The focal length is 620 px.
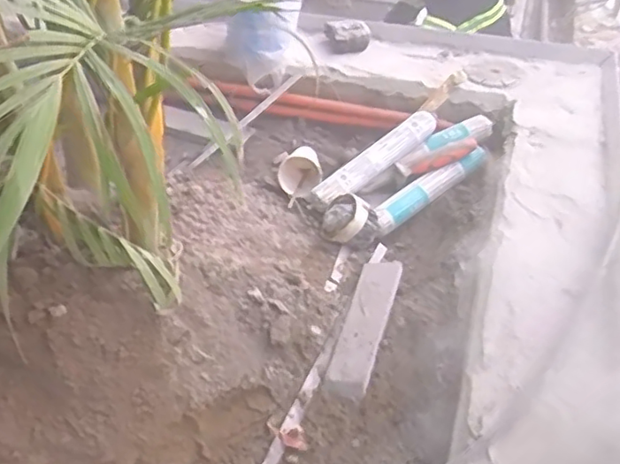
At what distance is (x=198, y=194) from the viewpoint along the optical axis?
3.169ft

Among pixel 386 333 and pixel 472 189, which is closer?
pixel 386 333

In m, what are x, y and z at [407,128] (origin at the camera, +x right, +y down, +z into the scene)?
(0.178, -0.190, 1.142)

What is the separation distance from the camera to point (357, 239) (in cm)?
104.8

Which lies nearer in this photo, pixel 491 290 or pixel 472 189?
pixel 491 290

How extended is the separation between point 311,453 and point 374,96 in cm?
75.8

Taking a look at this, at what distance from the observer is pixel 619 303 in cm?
71.8

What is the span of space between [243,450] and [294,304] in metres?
0.21

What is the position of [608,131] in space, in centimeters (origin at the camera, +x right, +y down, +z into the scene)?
(52.3, -17.7, 110.2)

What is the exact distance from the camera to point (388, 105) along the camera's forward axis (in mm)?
1261

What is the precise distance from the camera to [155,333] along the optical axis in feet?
2.38

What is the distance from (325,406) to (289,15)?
81.4cm

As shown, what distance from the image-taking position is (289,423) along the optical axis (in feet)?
2.62

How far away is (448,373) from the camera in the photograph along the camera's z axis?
76.7 centimetres

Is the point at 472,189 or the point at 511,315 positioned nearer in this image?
the point at 511,315

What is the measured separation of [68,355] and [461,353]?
46.6 centimetres

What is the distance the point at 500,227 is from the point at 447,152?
0.29 meters

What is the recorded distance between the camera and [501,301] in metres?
0.79

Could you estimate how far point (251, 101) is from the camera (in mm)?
1294

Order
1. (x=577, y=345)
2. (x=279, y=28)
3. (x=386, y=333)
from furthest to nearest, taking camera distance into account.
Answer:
(x=279, y=28), (x=386, y=333), (x=577, y=345)

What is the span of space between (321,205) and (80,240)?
50.7 centimetres

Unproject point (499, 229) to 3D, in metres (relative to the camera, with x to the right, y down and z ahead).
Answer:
(0.267, -0.004, 0.884)

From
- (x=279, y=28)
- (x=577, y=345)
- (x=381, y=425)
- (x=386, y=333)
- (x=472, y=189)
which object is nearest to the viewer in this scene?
(x=577, y=345)
